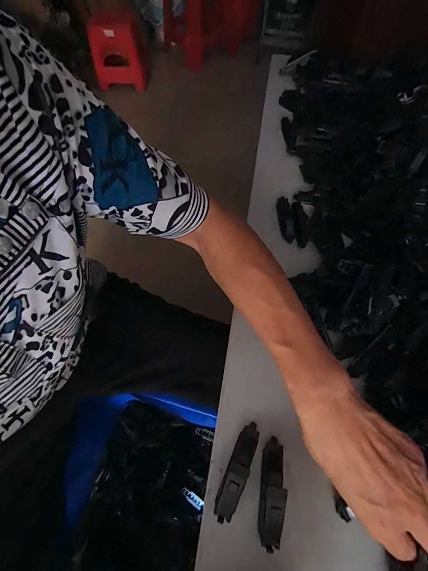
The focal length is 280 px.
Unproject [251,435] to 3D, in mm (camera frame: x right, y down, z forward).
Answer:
(37, 146, 270)

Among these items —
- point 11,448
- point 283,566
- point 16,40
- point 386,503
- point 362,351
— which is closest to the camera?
point 16,40

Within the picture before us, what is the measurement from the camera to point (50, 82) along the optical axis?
0.568 feet

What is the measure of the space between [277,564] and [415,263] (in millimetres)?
328

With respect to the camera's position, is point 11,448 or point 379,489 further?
point 11,448

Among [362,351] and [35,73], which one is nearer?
[35,73]

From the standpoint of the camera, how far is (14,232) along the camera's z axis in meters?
0.187

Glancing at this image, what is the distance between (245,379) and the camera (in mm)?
309

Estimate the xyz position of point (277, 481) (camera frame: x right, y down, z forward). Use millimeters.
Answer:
(57, 175, 246)

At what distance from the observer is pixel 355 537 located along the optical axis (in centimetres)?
23.4

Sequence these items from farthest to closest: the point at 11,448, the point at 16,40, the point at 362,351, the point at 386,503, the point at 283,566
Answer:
the point at 11,448
the point at 362,351
the point at 283,566
the point at 386,503
the point at 16,40

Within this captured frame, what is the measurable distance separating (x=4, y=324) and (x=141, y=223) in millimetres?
140

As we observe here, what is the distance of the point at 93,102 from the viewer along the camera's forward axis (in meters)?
0.202

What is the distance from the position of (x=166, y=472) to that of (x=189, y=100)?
0.843m

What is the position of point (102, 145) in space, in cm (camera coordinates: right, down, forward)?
(-8.4, -10.5, 20.7)

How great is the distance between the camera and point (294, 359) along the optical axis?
0.219 metres

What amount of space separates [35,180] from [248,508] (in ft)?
1.040

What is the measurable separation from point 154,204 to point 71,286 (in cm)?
10.5

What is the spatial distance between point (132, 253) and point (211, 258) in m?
0.534

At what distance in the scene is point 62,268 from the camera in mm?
235

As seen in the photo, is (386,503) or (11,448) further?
(11,448)

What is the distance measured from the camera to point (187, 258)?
76.6cm

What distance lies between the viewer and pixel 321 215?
408mm
